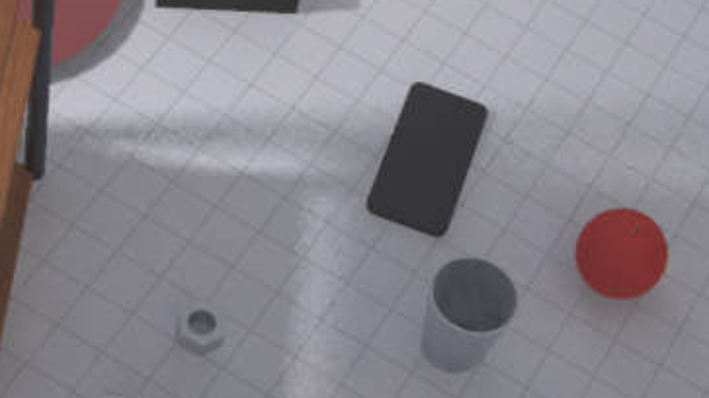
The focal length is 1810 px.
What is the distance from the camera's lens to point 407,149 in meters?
1.674

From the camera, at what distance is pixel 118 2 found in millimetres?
1692

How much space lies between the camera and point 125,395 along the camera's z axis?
1.448 m

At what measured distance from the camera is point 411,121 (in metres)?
1.692

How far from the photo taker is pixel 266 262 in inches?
62.45
